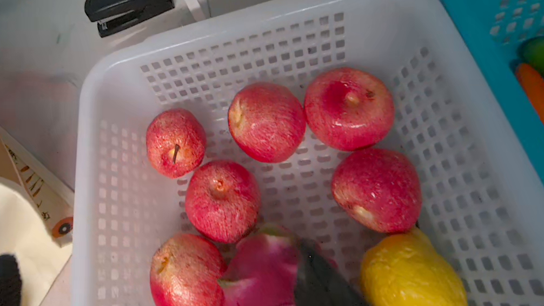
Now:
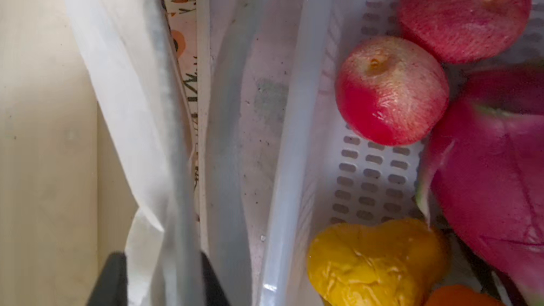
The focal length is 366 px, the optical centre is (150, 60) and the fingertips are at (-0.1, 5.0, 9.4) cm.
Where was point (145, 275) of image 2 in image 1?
out of view
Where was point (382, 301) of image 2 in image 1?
out of view
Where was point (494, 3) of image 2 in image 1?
[223, 192]
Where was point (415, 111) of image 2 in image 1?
[190, 297]
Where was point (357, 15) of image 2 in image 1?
[175, 216]
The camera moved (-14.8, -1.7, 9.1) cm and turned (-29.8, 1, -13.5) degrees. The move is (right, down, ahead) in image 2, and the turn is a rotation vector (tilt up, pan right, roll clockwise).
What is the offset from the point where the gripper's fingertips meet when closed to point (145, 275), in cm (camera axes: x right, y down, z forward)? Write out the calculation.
Match in image 1: out of view, so can't triangulate
Depth by eye ≈ 8.6 cm
Right of the camera ≈ -0.1 cm
Down from the camera ≈ 4.7 cm
Offset = (right, down, depth) - fingertips = (-0.1, 4.7, 8.6) - (-0.1, 5.0, 9.4) = (0.0, -0.3, -0.8) cm
Between the fingers? yes
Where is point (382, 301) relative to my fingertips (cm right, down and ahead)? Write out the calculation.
Match in image 1: out of view, so can't triangulate
Depth by eye ≈ 20.4 cm
Right of the camera ≈ 13.0 cm
Down from the camera ≈ 12.6 cm
Offset = (right, down, depth) - fingertips = (13.0, 12.6, 20.4) - (-0.1, 5.0, 9.4) = (13.1, 7.6, 11.0) cm
Between the fingers? no
